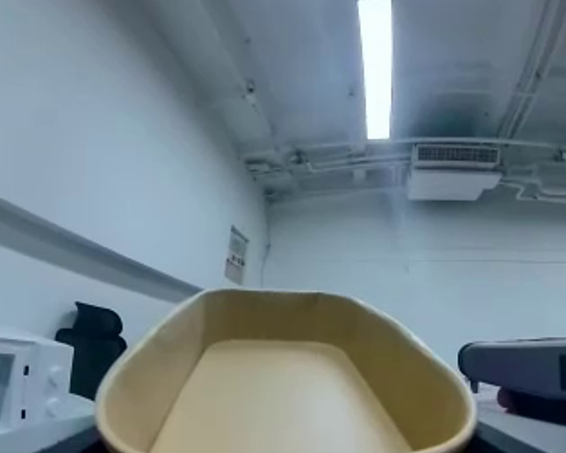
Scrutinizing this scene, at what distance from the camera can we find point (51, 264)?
115.2 centimetres

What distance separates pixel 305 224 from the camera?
11.814 ft

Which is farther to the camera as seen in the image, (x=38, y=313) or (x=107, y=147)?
(x=107, y=147)

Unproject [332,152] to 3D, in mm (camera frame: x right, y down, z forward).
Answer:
(556, -850, 3105)

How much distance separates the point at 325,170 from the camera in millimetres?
3175

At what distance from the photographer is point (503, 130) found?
2.416m

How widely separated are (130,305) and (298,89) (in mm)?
2254

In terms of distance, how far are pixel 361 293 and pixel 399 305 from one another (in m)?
0.468

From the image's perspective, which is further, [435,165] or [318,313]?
[435,165]

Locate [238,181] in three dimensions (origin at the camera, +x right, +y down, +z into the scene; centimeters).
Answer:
(-48.8, -50.8, 305.7)

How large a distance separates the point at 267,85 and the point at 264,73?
0.435ft

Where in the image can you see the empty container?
(285,410)

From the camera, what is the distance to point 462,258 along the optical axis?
9.574ft

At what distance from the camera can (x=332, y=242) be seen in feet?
11.167

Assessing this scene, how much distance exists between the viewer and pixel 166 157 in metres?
1.926

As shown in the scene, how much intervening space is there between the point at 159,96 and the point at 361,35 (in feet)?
4.599

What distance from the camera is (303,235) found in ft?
11.637

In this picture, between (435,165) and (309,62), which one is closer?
(309,62)
